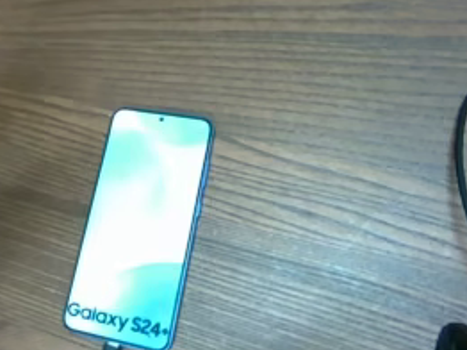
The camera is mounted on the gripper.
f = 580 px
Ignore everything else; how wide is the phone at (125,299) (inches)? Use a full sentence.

The phone at (125,299) has a width of 3 in.

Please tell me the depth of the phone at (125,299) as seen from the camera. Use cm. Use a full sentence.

Along the camera's viewing axis, the phone at (125,299) is 38 cm out.

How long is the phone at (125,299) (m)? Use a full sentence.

The physical length of the phone at (125,299) comes to roughly 0.16 m.

